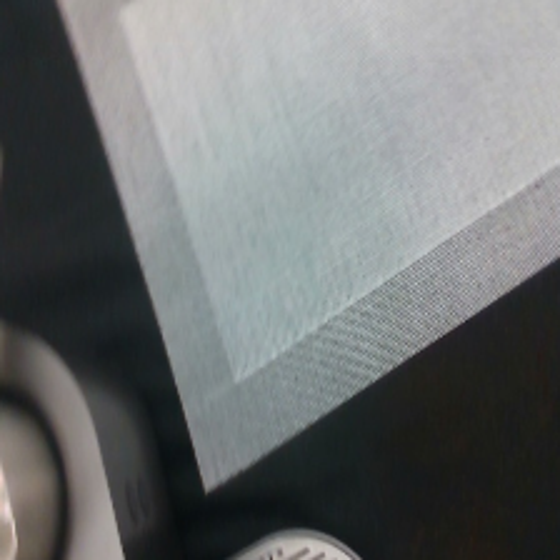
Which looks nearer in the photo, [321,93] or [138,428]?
[138,428]

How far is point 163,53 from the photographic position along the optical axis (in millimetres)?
493

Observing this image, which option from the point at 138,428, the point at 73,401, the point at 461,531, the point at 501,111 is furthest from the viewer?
the point at 501,111

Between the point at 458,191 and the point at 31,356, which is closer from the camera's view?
the point at 31,356

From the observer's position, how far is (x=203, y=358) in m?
0.466

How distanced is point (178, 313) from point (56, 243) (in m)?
0.103

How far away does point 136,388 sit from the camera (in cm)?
46.4

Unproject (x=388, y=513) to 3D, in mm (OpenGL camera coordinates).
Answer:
(72, -113, -447)

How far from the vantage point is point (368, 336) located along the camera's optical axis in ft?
1.515

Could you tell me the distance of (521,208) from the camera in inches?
18.34

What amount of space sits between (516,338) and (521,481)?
6.8 centimetres

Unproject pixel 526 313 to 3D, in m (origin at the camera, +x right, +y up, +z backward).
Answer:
(0.175, -0.016, -0.457)

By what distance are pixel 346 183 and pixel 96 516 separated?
0.248 meters

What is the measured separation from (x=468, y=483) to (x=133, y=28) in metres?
0.349

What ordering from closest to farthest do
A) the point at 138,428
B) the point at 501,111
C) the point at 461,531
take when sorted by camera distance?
1. the point at 138,428
2. the point at 461,531
3. the point at 501,111

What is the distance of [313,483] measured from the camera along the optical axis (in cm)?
45.2

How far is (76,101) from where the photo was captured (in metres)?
0.493

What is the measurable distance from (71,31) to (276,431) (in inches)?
10.62

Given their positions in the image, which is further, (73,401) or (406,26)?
(406,26)

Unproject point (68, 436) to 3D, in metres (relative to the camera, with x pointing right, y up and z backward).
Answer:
(-0.117, -0.055, -0.329)

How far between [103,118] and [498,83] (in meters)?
0.309

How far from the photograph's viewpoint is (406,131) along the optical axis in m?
0.476

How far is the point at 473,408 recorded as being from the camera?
45.2 centimetres
